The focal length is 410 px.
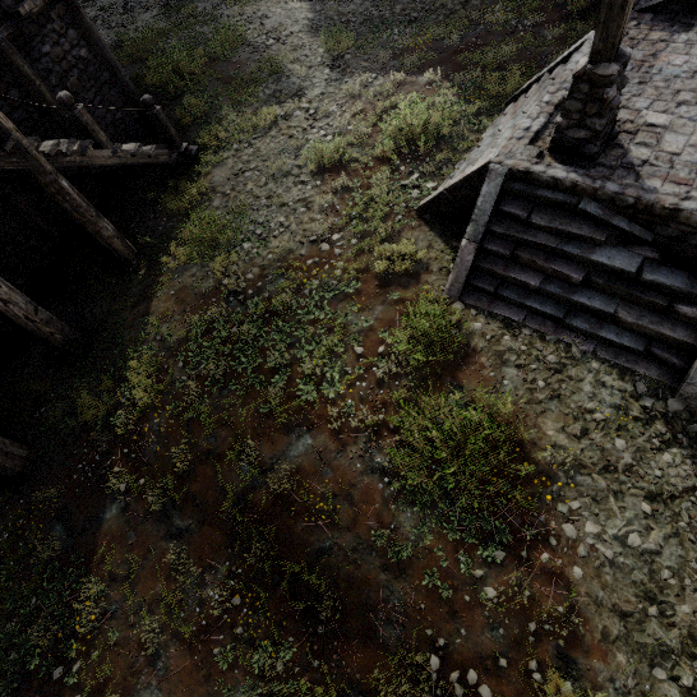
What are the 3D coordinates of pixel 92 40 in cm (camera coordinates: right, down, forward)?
(-656, -792, 1051)

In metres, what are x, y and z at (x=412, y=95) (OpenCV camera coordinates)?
(1.66, -6.50, 10.34)

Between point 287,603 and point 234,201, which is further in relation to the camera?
point 234,201

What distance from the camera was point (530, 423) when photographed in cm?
590

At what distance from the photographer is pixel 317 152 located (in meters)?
9.82

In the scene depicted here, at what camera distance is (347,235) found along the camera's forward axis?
861cm

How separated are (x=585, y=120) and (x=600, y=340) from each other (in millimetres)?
3185

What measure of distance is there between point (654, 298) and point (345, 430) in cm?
487

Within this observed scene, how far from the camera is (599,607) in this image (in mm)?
4724

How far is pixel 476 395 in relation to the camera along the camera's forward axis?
19.8 feet

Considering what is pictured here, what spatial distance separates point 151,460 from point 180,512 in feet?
3.77

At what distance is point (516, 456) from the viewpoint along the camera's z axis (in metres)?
5.72

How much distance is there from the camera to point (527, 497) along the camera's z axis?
17.6ft

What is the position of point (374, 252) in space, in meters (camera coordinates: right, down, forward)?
(0.53, -1.95, 8.21)

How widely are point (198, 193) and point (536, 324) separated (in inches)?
345

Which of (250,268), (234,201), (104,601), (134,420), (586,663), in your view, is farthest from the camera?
(234,201)

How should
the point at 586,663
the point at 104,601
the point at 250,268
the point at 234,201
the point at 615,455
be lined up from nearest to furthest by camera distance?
the point at 586,663 < the point at 615,455 < the point at 104,601 < the point at 250,268 < the point at 234,201

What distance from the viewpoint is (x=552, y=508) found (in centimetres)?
531

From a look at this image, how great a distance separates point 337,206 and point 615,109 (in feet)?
16.8

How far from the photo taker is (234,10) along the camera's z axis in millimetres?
14745

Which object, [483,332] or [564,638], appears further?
[483,332]

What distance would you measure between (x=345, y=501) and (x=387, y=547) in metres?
0.85

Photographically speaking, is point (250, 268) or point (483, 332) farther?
point (250, 268)
